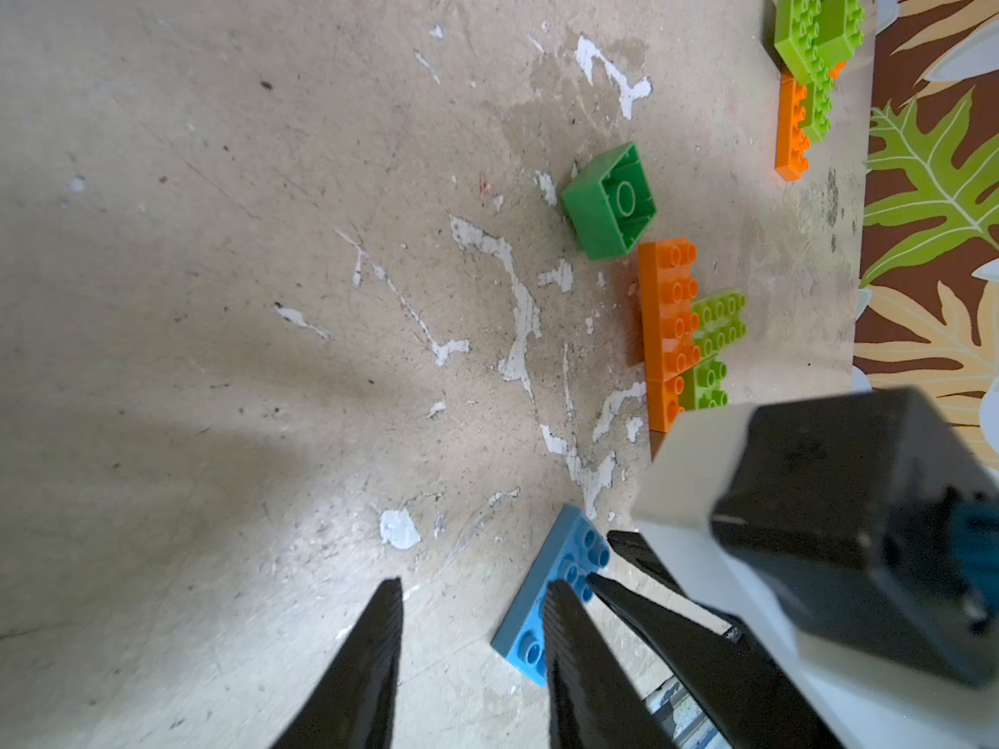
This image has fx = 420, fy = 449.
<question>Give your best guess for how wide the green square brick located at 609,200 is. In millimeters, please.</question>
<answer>39mm.</answer>
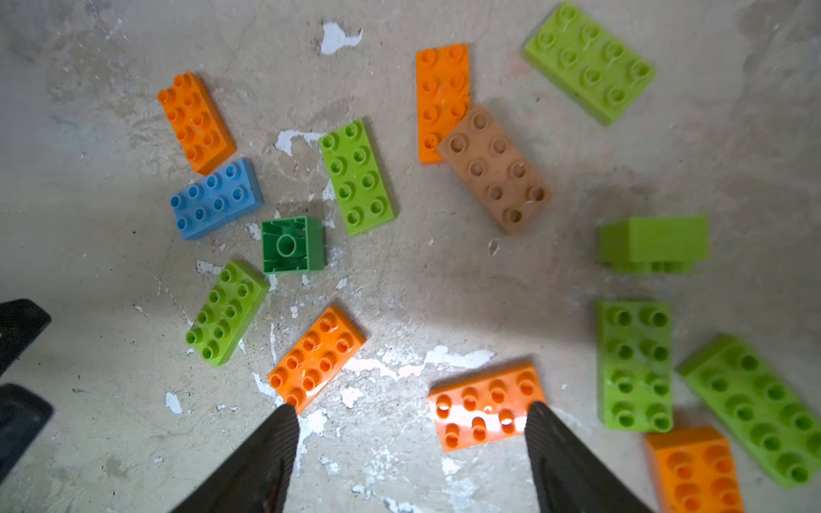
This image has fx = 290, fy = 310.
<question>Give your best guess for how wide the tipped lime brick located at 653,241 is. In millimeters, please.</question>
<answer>25mm.</answer>
